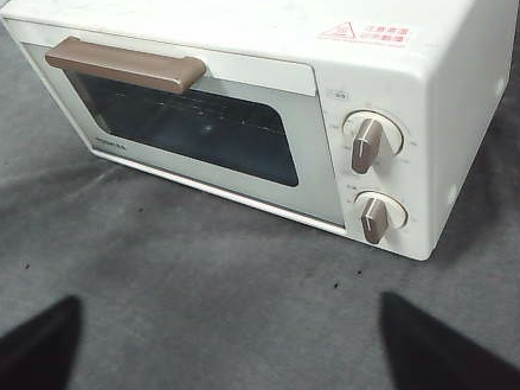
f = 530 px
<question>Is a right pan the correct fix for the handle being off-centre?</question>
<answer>no</answer>
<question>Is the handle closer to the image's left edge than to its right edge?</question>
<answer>yes</answer>
